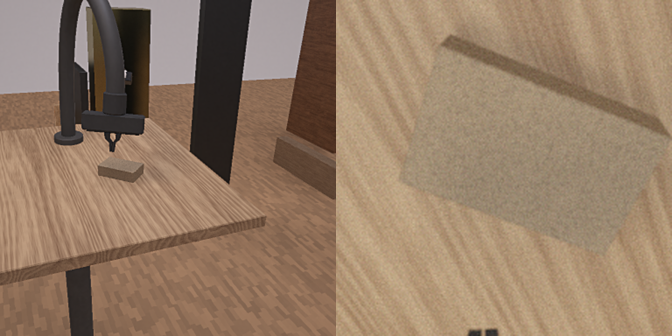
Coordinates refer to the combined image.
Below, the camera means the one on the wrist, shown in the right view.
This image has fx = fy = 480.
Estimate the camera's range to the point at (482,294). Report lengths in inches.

About 10.8 inches.

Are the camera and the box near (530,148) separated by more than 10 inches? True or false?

False.

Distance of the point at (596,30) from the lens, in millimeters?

About 214 millimeters.

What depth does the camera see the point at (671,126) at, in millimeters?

About 228 millimeters.

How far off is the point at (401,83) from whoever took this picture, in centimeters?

About 22.8 centimeters.

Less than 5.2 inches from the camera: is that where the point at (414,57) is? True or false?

False.

